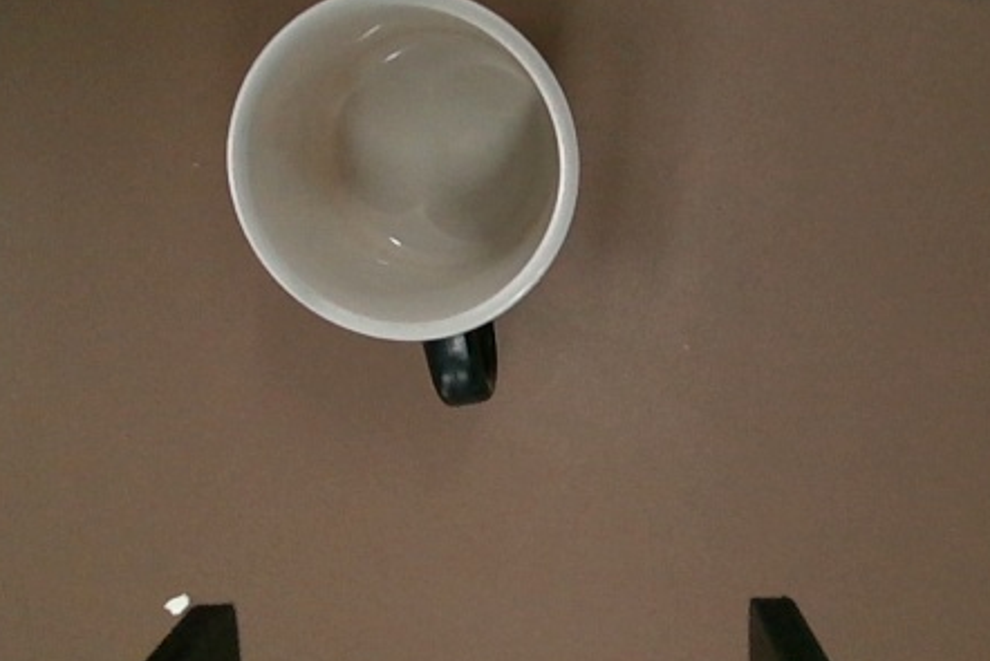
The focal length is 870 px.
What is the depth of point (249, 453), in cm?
34.3
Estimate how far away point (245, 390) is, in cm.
33.7
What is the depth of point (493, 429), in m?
0.341
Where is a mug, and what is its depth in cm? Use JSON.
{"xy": [404, 164], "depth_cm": 31.8}
